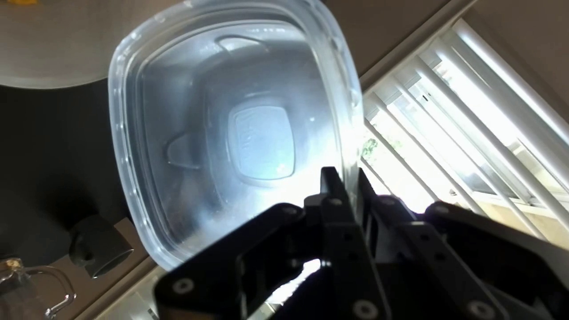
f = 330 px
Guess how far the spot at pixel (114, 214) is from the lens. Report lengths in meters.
~0.74 m

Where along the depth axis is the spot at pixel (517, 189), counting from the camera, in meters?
~0.94 m

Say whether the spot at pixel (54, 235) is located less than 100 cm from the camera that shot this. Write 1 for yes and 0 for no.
1

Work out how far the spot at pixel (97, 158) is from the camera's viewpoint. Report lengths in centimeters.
~50 cm

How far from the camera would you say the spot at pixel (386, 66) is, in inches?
~39 in

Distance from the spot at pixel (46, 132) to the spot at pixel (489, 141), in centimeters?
~100 cm

